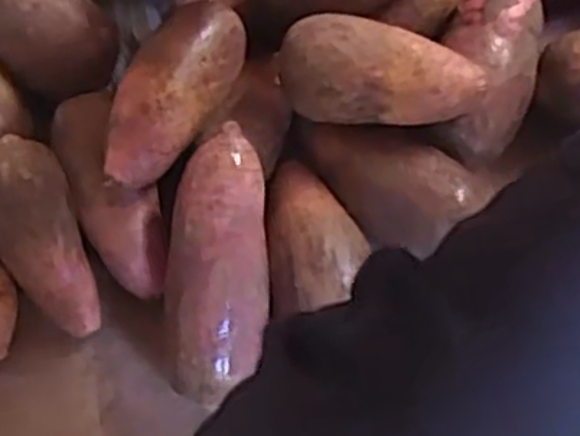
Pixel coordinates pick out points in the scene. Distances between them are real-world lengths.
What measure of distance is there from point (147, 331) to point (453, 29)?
0.324 metres

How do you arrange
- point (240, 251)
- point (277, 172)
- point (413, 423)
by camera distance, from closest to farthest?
point (413, 423) → point (240, 251) → point (277, 172)

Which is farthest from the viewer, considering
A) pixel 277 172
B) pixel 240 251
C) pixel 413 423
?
pixel 277 172

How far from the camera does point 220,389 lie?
1.889 feet

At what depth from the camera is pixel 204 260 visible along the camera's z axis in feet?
1.900

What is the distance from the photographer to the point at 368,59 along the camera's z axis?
600 millimetres

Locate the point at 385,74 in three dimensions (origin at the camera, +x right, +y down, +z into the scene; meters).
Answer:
(0.063, -0.096, 0.597)

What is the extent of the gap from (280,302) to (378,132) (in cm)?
14.0

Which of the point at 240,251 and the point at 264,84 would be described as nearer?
the point at 240,251

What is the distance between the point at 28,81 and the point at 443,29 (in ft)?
1.055

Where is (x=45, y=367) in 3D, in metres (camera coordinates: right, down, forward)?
(-0.177, 0.108, 0.636)

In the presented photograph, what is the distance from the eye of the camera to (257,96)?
2.184 ft

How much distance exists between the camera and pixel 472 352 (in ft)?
0.645

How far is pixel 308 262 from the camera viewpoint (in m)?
0.596

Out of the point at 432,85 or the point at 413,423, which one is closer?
the point at 413,423

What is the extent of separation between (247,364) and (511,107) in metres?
0.265

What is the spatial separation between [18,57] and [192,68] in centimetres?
14.6

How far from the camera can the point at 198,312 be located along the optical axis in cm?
58.0

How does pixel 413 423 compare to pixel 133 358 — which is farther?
pixel 133 358

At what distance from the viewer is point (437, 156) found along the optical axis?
62.3 centimetres

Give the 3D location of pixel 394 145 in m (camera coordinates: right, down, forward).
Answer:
(0.072, -0.051, 0.630)

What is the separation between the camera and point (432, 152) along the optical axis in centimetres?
62.5

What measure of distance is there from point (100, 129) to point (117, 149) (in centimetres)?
5.4
